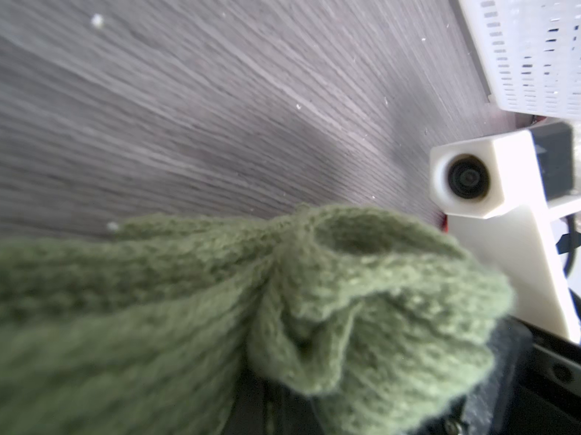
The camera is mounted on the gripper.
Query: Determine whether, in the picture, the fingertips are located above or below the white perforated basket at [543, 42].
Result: below
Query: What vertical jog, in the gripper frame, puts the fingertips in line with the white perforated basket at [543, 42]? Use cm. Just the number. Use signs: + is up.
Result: 11.1
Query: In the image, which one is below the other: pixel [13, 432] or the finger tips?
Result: pixel [13, 432]
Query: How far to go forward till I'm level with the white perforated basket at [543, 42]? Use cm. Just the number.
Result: 14.7
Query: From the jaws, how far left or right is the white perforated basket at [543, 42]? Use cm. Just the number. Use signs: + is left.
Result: -20.0
